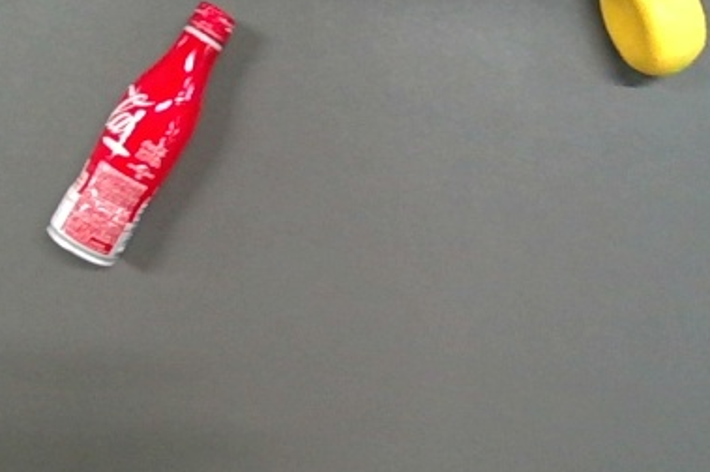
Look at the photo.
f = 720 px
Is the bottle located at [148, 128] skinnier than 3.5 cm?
no
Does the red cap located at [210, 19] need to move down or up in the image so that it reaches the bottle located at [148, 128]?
down
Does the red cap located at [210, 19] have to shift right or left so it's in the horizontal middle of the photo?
right
